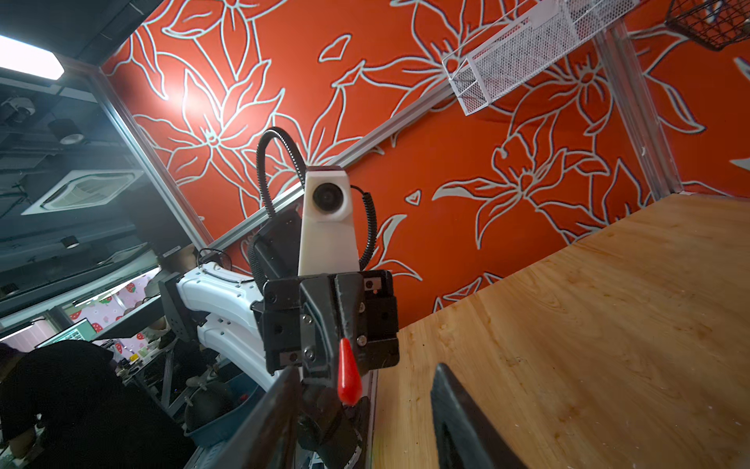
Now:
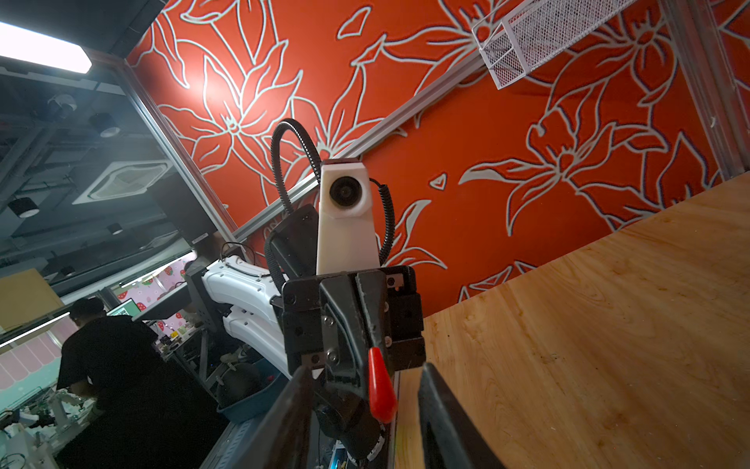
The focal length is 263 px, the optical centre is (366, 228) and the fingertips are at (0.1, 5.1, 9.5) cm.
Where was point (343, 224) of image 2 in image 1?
[325, 227]
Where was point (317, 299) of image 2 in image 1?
[297, 298]
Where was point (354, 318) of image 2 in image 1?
[329, 315]
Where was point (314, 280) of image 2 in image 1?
[294, 280]
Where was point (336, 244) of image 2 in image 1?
[318, 247]
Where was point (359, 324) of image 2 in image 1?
[334, 321]
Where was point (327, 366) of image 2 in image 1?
[304, 364]
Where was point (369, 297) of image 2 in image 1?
[346, 296]
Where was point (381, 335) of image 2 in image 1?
[353, 331]
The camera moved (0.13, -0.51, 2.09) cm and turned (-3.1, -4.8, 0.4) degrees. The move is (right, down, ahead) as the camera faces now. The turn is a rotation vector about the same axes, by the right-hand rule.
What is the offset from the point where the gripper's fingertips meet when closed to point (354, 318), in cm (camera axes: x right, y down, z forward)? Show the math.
In image 1: (329, 315)
Lens distortion: small
Without the rotation = (329, 315) rotated by (3.1, 4.8, -0.4) degrees = (352, 299)
Shift in y = 299 - 318 = -19 px
Pixels from centre = 299 - 228 = 71 px
Depth = (focal length * move down - pixels from centre * move ahead) / shift = (263 * (-0.51) - 71 * 2.09) / (-19) = (-134.13 - 148.39) / (-19) = -282.52 / (-19) = 14.9 cm
Right of the camera: about -0.7 cm
Down from the camera: about 4.7 cm
From the fingertips = (right, down, depth) - fingertips = (-0.7, 4.7, 14.9) - (0.1, 5.1, 9.5) = (-0.8, -0.4, 5.4) cm
Between the fingers? no
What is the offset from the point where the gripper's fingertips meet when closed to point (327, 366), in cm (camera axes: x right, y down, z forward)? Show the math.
In image 1: (304, 364)
Lens distortion: small
Without the rotation = (304, 364) rotated by (3.1, 4.8, -0.4) degrees = (329, 345)
Shift in y = 345 - 366 = -21 px
Pixels from centre = 345 - 228 = 117 px
Depth = (focal length * move down - pixels from centre * move ahead) / shift = (263 * (-0.51) - 117 * 2.09) / (-21) = (-134.13 - 244.53) / (-21) = -378.66 / (-21) = 18.0 cm
Right of the camera: about -2.7 cm
Down from the camera: about 8.8 cm
From the fingertips = (right, down, depth) - fingertips = (-2.7, 8.8, 18.0) - (0.1, 5.1, 9.5) = (-2.8, 3.7, 8.5) cm
Between the fingers? no
